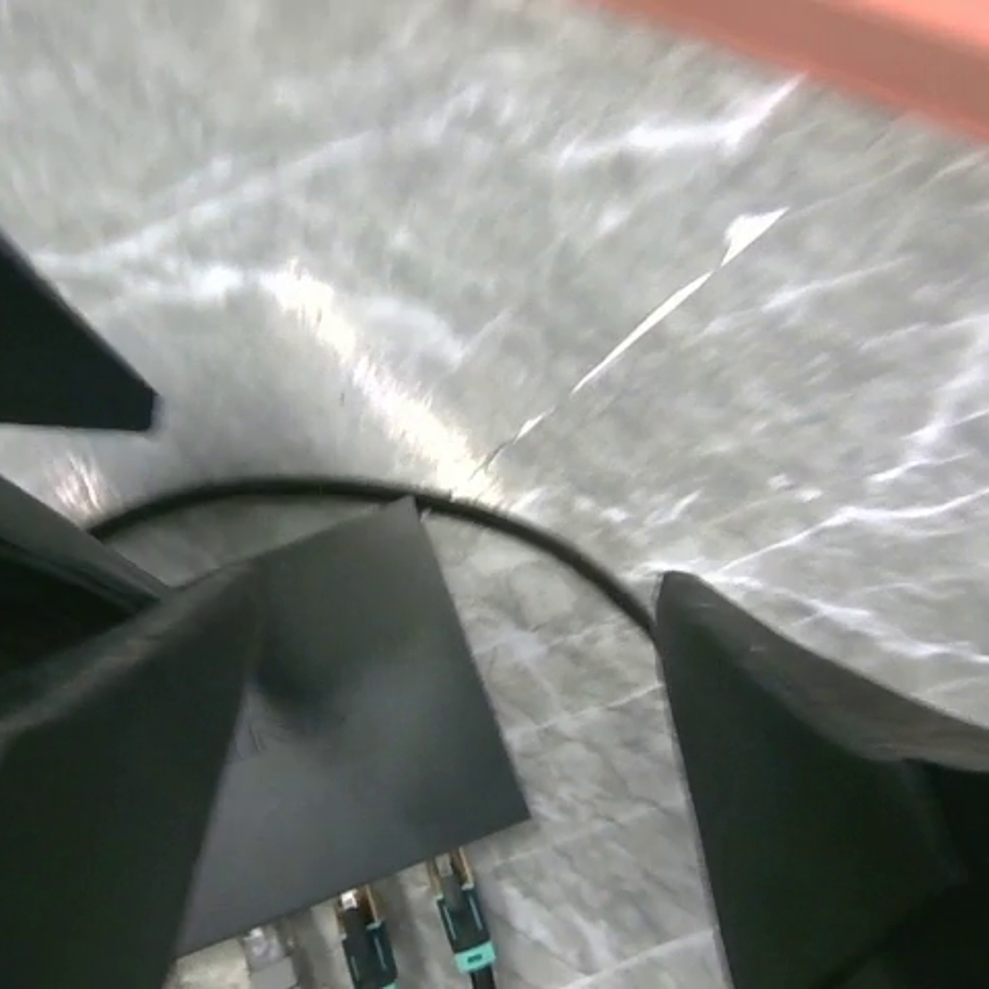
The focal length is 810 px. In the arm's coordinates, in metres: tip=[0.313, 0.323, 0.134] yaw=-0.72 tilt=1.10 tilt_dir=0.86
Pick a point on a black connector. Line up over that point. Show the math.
Black connector: pixel (367, 946)
Where the gripper would land: (480, 629)
Error right in the picture: about -0.032 m
Error up in the picture: about -0.091 m
Picture right, in the arm's axes = (cos(yaw), sin(yaw)) = (cos(-0.72), sin(-0.72)) = (0.752, -0.659)
Picture up, in the arm's axes = (-sin(yaw), cos(yaw)) = (0.659, 0.752)
Move = error right * picture right + error up * picture up = -0.032 * (0.752, -0.659) + (-0.091) * (0.659, 0.752) = (-0.084, -0.047) m
Target = tip + move = (0.313, 0.323) + (-0.084, -0.047) = (0.229, 0.276) m
Length of the move = sqrt((-0.084)^2 + (-0.047)^2) = 0.096 m
Lined up to begin with (within 0.02 m)? 0.096 >= 0.02, so no
